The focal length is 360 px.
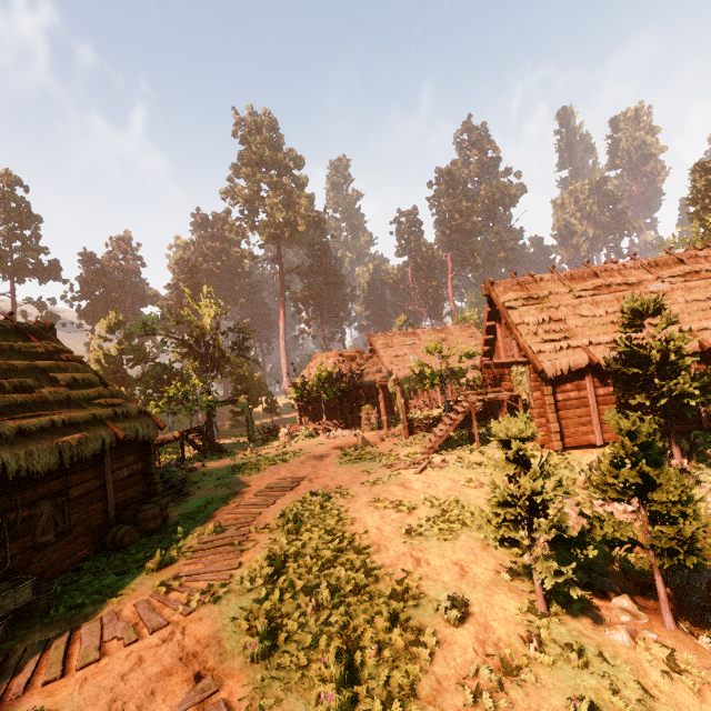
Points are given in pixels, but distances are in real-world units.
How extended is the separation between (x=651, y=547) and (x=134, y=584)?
1088cm

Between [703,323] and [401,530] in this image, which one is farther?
[703,323]

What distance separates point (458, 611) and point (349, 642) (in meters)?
2.06

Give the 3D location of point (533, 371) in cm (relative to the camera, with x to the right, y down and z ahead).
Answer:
(737, 67, 1470)

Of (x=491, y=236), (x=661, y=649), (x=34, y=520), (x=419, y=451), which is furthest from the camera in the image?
(x=491, y=236)

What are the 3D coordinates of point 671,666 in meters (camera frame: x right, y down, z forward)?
(4.75, 4.66, 5.34)

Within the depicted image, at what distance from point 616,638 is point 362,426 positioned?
66.5 ft

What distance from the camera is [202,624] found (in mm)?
6773

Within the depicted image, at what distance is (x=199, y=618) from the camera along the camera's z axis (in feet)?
22.8

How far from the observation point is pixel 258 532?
10438 millimetres

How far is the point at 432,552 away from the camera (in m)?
8.81

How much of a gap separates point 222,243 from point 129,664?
7185cm

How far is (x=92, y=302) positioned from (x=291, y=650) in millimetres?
62919

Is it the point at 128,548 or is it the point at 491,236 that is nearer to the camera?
the point at 128,548

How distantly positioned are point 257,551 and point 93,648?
3.66m

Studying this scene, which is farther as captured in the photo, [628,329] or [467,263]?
[467,263]

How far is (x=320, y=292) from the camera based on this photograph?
68500mm

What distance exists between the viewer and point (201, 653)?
620 cm

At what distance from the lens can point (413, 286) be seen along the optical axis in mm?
74625

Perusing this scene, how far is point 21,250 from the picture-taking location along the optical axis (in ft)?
147

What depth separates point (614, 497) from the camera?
6.21 meters

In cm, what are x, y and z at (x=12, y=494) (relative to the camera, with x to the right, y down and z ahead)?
(-826, 336, 857)

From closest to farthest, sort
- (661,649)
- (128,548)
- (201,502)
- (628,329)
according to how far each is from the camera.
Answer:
(661,649)
(128,548)
(628,329)
(201,502)
